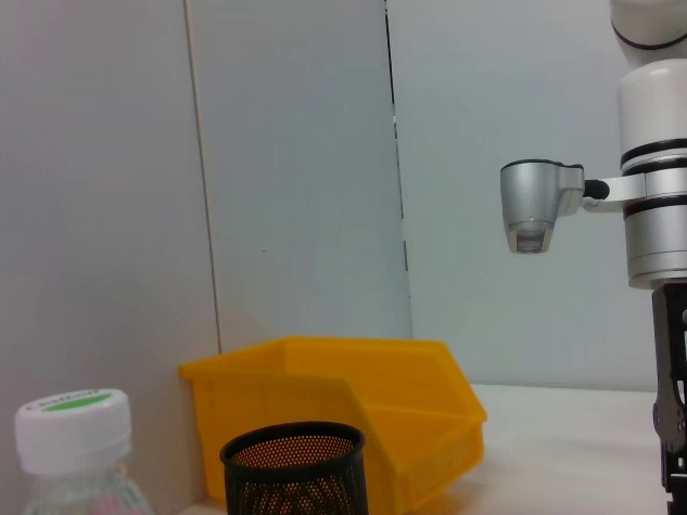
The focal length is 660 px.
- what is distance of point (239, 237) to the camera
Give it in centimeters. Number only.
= 63.5
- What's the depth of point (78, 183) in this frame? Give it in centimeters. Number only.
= 48.8
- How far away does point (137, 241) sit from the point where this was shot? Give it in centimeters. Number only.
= 53.0
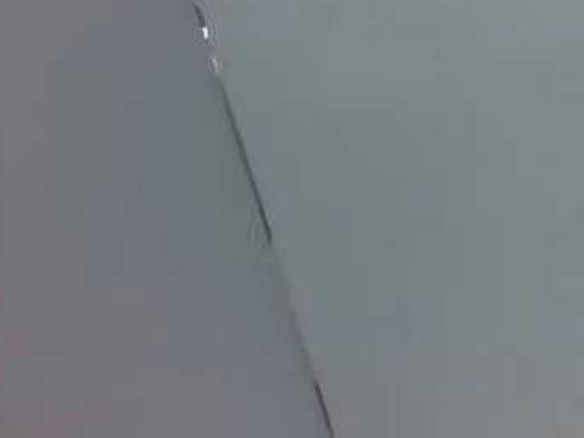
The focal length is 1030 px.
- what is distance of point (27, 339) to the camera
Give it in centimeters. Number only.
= 55.7
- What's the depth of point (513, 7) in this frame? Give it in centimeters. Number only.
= 72.5
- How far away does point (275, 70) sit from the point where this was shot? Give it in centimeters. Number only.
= 80.0
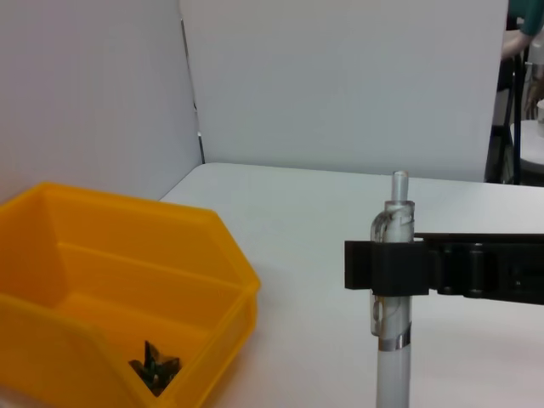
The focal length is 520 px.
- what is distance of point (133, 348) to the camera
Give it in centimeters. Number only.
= 44.5
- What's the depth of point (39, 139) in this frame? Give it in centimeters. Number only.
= 47.5
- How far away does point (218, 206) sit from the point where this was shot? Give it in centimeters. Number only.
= 65.4
